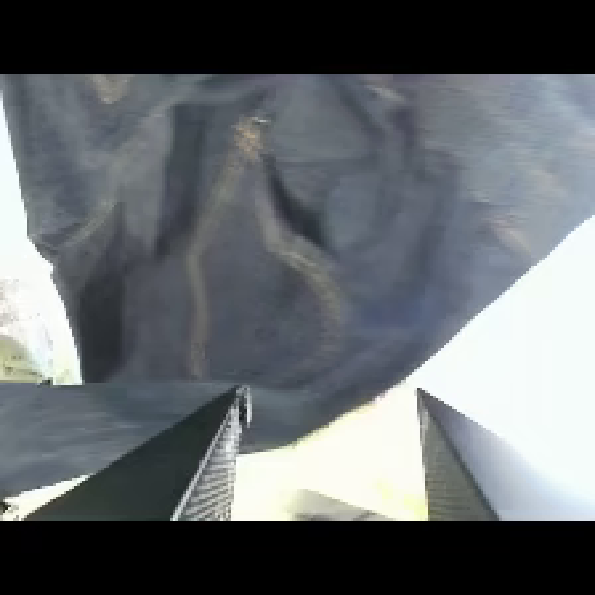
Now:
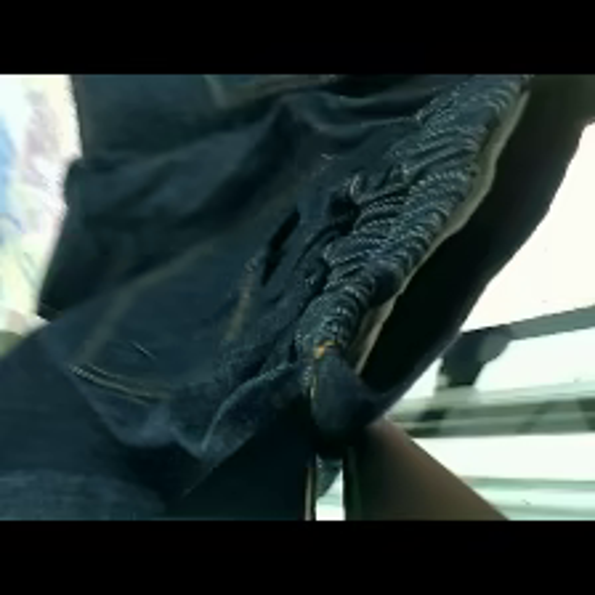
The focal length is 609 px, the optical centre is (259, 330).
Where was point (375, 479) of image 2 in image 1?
on the gripper
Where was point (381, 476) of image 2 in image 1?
on the gripper
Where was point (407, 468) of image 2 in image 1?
on the gripper
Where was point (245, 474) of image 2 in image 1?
on the gripper
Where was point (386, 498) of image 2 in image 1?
on the gripper
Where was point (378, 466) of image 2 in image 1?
on the gripper
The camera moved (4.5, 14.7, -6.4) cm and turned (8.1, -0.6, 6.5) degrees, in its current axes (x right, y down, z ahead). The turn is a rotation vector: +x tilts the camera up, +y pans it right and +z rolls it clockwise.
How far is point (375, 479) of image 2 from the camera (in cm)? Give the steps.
Same point in image 1: it moves with the camera, so can't triangulate
Depth ≈ 11.3 cm
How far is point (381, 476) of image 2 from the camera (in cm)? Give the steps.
Same point in image 1: it moves with the camera, so can't triangulate
Depth ≈ 11.3 cm
